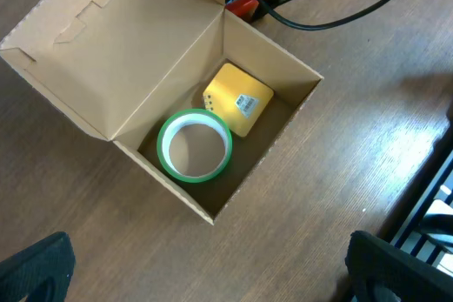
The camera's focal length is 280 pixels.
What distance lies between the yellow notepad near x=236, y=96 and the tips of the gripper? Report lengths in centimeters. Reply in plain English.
The yellow notepad near x=236, y=96 sits 30.4 centimeters from the gripper's fingertips.
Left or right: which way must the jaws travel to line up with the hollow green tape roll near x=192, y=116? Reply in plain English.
The lateral correction needed for the hollow green tape roll near x=192, y=116 is to the left.
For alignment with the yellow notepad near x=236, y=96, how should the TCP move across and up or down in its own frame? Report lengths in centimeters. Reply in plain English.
The sideways and vertical offset from the gripper's axis to the yellow notepad near x=236, y=96 is 3.1 centimeters to the right and 3.5 centimeters down.
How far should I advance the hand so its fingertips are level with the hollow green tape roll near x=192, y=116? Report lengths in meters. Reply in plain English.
The along-axis distance from the fingertips to the hollow green tape roll near x=192, y=116 works out to 0.250 meters.
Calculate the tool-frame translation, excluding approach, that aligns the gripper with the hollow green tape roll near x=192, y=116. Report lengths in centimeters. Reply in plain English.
To center the hollow green tape roll near x=192, y=116 on the tool axis, the gripper moves 2.5 centimeters to the left and 4.5 centimeters down.
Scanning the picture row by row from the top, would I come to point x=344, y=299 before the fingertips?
No.
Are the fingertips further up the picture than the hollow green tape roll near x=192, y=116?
No.
